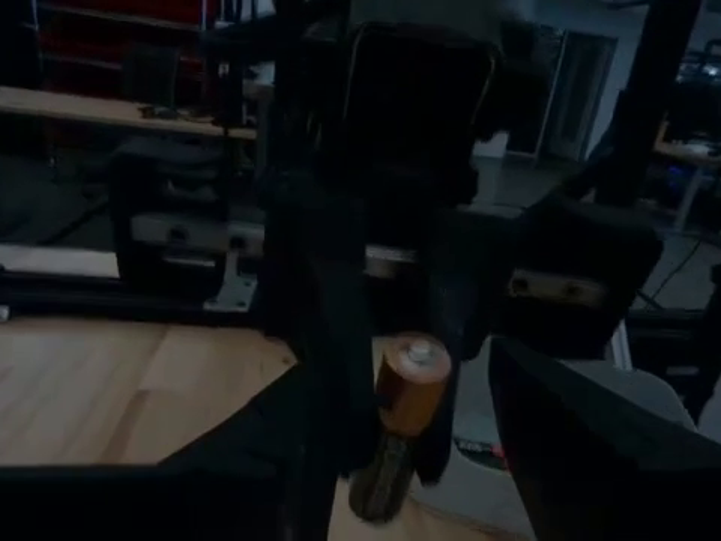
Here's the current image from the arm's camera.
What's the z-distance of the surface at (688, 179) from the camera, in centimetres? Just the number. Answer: 388.1
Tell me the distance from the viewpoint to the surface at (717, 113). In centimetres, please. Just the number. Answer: 405.1
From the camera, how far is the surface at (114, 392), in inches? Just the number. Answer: 16.7
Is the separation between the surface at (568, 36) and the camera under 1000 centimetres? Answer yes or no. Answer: Yes.
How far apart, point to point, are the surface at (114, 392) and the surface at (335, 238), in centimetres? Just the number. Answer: 36.4
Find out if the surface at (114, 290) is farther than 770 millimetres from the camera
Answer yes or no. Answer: No.
